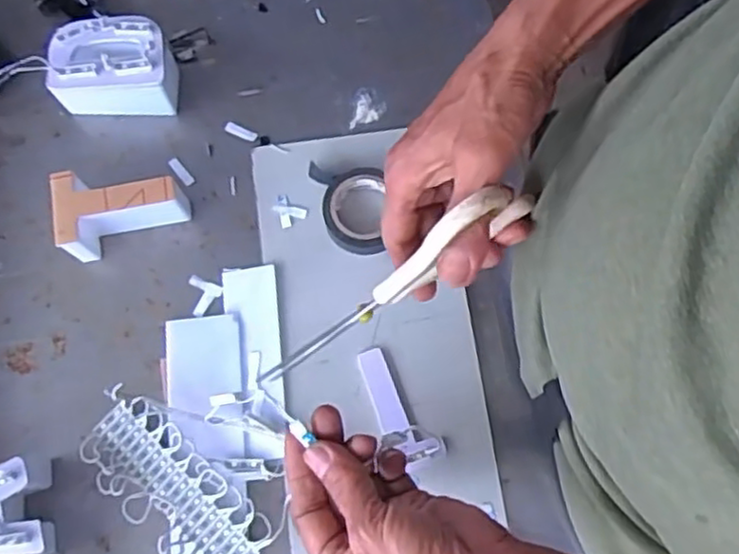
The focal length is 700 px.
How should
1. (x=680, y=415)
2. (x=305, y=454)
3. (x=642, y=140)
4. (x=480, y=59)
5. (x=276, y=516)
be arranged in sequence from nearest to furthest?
(x=680, y=415) → (x=642, y=140) → (x=480, y=59) → (x=305, y=454) → (x=276, y=516)

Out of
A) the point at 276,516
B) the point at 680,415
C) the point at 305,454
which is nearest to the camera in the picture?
the point at 680,415

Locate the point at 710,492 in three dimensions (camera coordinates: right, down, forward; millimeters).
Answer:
(128, 81, 262)

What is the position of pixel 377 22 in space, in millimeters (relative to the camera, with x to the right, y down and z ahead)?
(6, -203, 559)

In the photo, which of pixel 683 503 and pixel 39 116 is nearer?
pixel 683 503

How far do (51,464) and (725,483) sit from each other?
40.6 centimetres

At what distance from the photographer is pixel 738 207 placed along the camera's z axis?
25.2 centimetres

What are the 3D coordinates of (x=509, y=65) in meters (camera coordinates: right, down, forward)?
(0.068, -0.103, 0.342)

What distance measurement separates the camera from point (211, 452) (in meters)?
0.455

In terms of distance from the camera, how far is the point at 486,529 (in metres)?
0.357

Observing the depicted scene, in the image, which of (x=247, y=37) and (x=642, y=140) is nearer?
(x=642, y=140)

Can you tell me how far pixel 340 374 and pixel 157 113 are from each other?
0.246m

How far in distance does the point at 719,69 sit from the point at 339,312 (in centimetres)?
28.4

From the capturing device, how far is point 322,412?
39.5 cm

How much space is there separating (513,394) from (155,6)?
410 mm

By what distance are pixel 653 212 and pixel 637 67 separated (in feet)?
0.350

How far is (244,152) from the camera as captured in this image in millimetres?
526

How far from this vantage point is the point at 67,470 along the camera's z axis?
1.540ft

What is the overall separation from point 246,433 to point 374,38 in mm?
319

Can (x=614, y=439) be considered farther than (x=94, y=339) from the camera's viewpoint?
No

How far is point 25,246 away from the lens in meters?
0.512

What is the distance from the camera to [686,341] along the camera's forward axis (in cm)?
25.6

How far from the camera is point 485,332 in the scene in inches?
19.08
